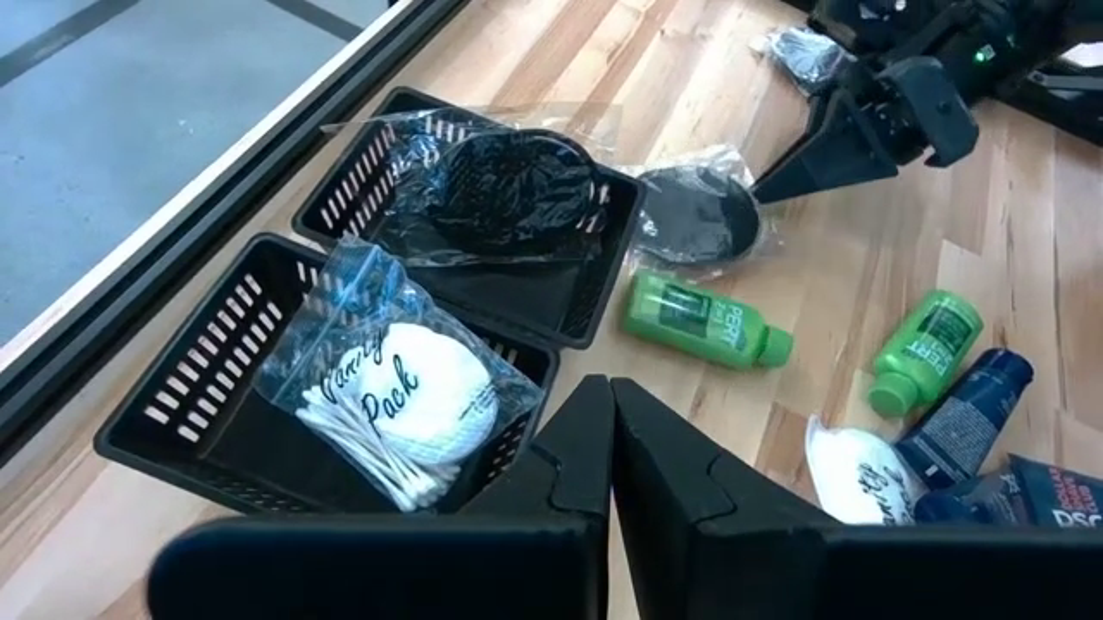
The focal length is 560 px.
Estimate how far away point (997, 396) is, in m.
0.325
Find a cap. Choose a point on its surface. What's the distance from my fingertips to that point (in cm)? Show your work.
Where the fingertips would meet: at (606, 412), depth ≈ 11.0 cm
Cap: at (893, 393), depth ≈ 32.2 cm
Forward = object depth − fingertip depth = 32.2 − 11.0 = 21.2 cm
Right of the fingertips ≈ 18.7 cm
Down from the fingertips ≈ 2.7 cm
Total distance = √(forward² + right² + down²) = √(21.2² + 18.7² + 2.7²) = 28.4 cm
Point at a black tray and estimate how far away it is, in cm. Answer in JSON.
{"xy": [197, 431], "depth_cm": 25.2}
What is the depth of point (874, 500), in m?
0.270
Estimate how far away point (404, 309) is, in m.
0.256
